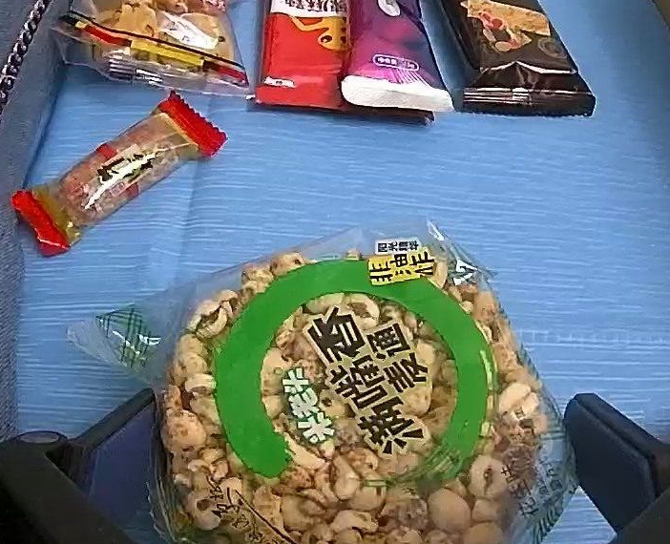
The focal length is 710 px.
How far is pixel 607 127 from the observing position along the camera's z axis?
0.884 ft

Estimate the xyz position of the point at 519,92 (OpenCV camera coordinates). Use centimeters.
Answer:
(7.0, -6.8, 25.9)

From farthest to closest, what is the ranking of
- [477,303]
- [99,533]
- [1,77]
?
1. [1,77]
2. [477,303]
3. [99,533]

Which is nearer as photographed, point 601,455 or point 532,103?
point 601,455

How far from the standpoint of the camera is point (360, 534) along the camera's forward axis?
4.77 inches

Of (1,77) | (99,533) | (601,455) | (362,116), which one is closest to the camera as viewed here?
(99,533)

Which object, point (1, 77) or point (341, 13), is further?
point (341, 13)

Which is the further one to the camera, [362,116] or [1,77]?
[362,116]

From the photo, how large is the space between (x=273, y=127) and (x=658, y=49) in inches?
7.84

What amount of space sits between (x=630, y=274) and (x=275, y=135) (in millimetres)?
131

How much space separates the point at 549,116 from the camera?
0.268 metres

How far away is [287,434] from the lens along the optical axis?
0.421 feet

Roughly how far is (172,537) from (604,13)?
0.313m

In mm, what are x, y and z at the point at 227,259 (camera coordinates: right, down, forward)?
(-32, -4, 212)

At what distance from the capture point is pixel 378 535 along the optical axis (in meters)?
0.121

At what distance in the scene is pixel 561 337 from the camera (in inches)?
8.25

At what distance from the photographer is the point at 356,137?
9.73 inches

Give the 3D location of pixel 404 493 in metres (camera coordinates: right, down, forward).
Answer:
(0.012, 0.040, 0.125)

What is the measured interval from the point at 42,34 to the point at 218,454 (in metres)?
0.171

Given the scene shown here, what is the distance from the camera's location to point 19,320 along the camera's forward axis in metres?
0.188

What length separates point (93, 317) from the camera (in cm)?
19.2

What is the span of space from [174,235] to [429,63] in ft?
0.372

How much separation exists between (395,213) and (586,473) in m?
0.122
